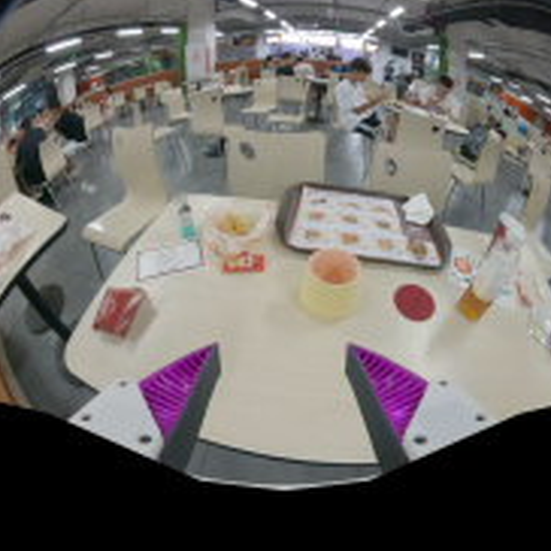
the red packet at (119, 310) distance to camera: 16.4 inches
distance camera to the round pale table at (264, 398): 14.1 inches
true distance the red packet at (119, 310) to the round pale table at (264, 398): 11.6 inches
camera depth of the amber bottle at (473, 289): 15.5 inches
shallower of the baking tray at (349, 222) and the point at (249, 264): the point at (249, 264)
the point at (137, 210) farther than the shallow bowl at (237, 222) by: 28.1 inches
